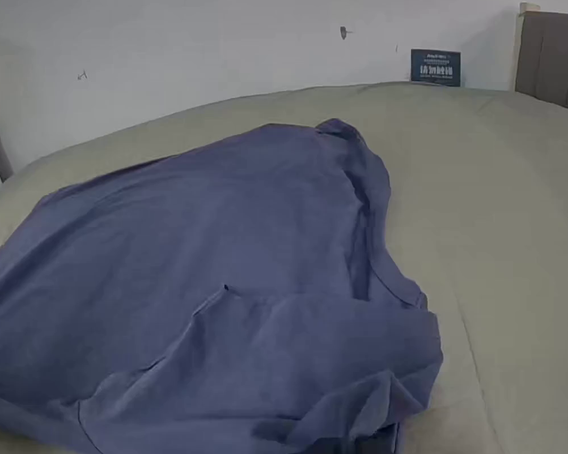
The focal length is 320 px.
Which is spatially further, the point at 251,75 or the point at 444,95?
the point at 251,75

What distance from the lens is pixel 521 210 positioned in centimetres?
27.5

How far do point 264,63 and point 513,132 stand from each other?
0.824 m

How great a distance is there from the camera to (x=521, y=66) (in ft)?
2.563

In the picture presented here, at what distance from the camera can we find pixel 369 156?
1.193 feet

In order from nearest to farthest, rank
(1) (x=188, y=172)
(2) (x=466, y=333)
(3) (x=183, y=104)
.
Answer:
(2) (x=466, y=333) → (1) (x=188, y=172) → (3) (x=183, y=104)

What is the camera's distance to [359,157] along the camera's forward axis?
0.370 meters

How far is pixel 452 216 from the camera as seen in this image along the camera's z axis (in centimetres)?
28.4

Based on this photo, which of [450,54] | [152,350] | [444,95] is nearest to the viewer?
[152,350]

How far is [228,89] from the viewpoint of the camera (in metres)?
1.082

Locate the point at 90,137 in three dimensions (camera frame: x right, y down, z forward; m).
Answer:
(-0.806, -0.405, 1.198)

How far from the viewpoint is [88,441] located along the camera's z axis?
0.157 metres

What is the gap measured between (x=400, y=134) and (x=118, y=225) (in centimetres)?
41.6

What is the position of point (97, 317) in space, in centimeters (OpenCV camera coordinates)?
(-17.2, 7.1, 25.8)

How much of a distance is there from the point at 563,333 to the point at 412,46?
1.063 metres

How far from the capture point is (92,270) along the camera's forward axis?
30.8 centimetres

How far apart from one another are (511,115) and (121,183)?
73.1 cm

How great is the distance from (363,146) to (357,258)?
18.4 cm

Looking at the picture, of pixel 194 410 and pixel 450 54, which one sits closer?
pixel 194 410

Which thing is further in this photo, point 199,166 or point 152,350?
point 199,166

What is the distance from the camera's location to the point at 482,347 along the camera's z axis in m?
0.167

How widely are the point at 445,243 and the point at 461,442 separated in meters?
0.172

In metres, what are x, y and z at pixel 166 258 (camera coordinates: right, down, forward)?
(-0.112, 0.026, 0.298)
